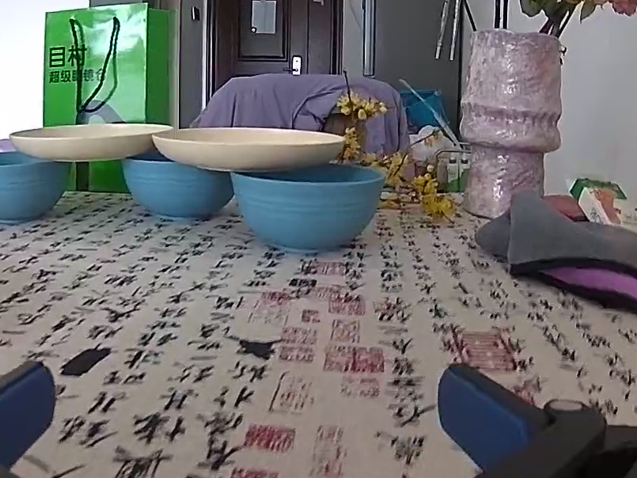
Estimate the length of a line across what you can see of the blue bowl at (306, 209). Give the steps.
Physical size ≈ 12.2 cm
Edges: (242, 215), (378, 202)
Size in pixels = √((378 − 242)² + (215 − 202)²) = 137 px
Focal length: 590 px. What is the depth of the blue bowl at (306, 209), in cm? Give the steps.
Distance = focal length × physical size / size in pixels = 590 × 12.2 / 137 = 52.5 cm
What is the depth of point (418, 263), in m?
0.51
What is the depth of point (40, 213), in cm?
64.0
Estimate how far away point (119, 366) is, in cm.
31.6
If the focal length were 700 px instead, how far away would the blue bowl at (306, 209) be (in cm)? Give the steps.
Distance = focal length × physical size / size in pixels = 700 × 12.2 / 137 = 62.3 cm
